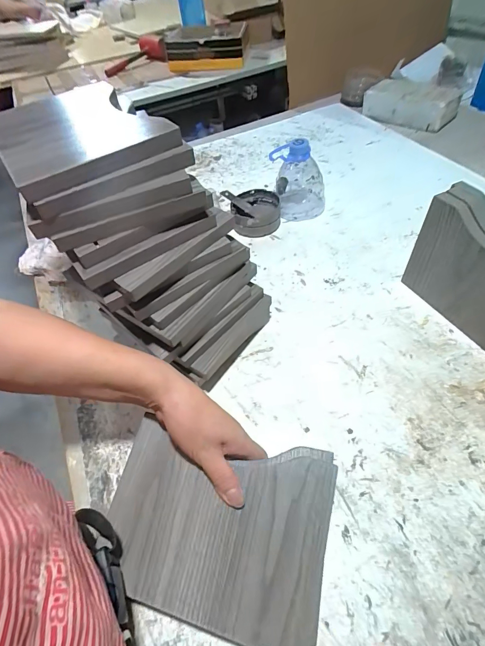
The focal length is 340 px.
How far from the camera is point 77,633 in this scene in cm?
17.3

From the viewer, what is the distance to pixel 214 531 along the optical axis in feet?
0.96

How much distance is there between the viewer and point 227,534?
29.2cm

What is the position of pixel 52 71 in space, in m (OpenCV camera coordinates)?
(-0.993, -1.315, 1.769)

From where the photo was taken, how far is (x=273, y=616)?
265 millimetres

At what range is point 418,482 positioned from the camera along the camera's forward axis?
347 mm

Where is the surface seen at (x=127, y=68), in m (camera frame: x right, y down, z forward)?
(-0.527, -1.167, 1.551)

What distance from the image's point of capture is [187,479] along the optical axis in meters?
0.31

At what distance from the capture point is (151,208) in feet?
1.03

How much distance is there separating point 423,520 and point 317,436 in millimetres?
123

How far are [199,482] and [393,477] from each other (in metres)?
0.20

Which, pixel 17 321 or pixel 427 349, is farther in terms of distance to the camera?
pixel 427 349

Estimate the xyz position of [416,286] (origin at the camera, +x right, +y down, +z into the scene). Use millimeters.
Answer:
(255, -53, 496)

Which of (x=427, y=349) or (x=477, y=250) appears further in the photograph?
(x=427, y=349)

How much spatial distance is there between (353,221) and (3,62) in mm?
2162

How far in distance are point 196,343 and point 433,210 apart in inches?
13.17

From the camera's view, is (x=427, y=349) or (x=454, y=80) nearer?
(x=427, y=349)

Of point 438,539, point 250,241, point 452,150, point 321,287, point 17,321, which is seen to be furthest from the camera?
point 452,150

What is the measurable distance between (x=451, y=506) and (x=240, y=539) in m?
0.21

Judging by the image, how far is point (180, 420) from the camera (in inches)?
11.94

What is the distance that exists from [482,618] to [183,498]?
0.882 feet

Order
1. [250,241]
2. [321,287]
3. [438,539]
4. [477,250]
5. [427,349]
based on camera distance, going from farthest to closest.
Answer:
[250,241]
[321,287]
[427,349]
[477,250]
[438,539]

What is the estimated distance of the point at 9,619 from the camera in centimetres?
13.9
